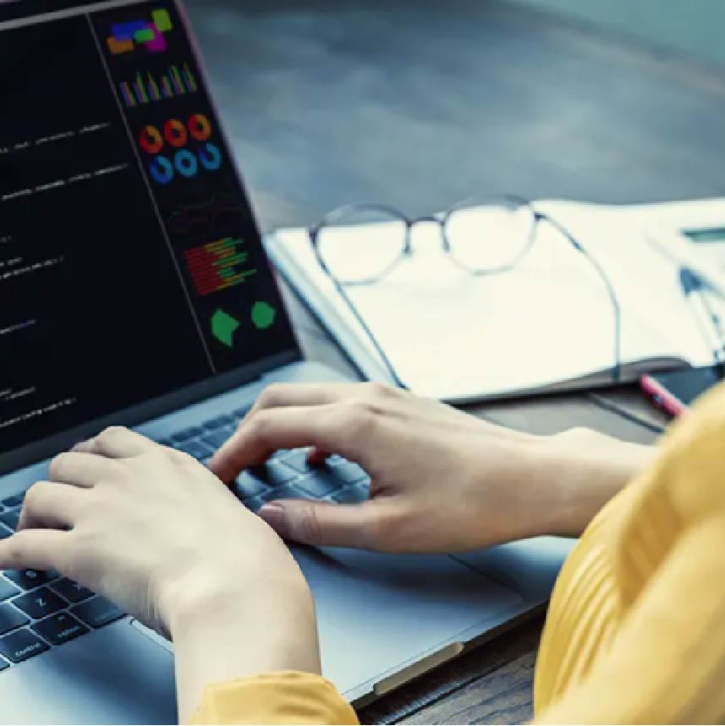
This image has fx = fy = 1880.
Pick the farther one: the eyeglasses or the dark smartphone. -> Out of the eyeglasses and the dark smartphone, the one further from the camera is the eyeglasses.
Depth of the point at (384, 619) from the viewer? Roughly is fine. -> The distance between the lens and the point at (384, 619) is 0.73m.
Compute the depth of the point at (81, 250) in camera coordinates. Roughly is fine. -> From where the picture was taken, the point at (81, 250) is about 0.86m away.
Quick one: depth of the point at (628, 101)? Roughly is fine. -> The photo places the point at (628, 101) at a depth of 1.34m.
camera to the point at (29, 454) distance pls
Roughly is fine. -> The estimated depth of the point at (29, 454) from the camera is 0.83m.
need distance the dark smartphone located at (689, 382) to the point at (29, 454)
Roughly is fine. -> Going straight from the dark smartphone located at (689, 382) to the point at (29, 454) covers 0.31m.
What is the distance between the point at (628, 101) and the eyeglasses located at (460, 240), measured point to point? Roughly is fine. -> A straight line from the point at (628, 101) to the eyeglasses located at (460, 240) would be 0.34m long.
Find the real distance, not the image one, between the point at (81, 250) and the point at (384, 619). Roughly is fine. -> The direct distance between the point at (81, 250) and the point at (384, 619) works out to 0.24m.
